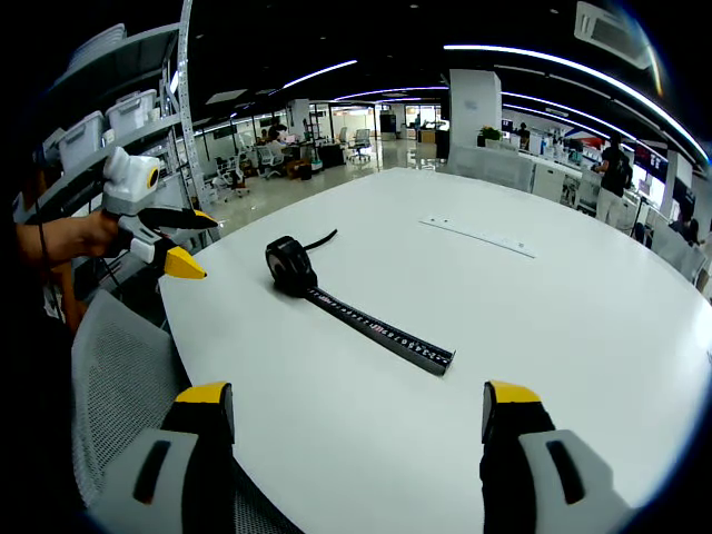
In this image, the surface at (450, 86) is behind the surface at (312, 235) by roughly three thousand two hundred seventeen millimetres.
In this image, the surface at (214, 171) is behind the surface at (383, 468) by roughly four thousand three hundred sixty-one millimetres.
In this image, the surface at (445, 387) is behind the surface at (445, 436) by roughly forty-six millimetres.
